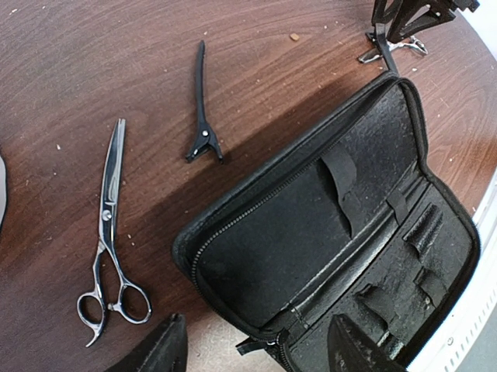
**gripper to the scissors @ [107, 224]: go left or go right?**
Left

**Is the separation between the zip case @ [338, 255] and the tool tip below 0.2 m? Answer yes or no.**
Yes

**Tool tip moves 0.2 m along its heading. Still short of the scissors @ [107, 224] afterwards? Answer yes or no.**
No

